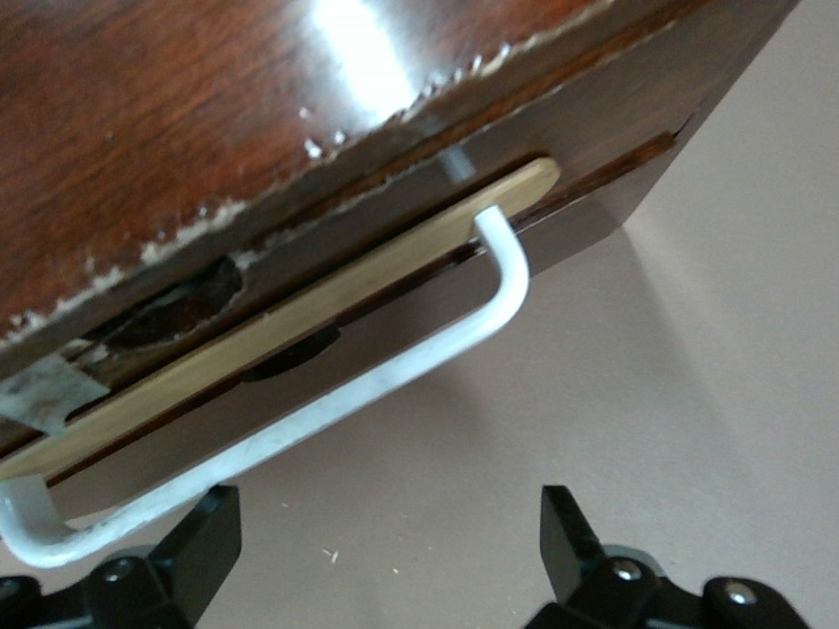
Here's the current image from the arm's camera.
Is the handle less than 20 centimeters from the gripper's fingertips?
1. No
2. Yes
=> 2.
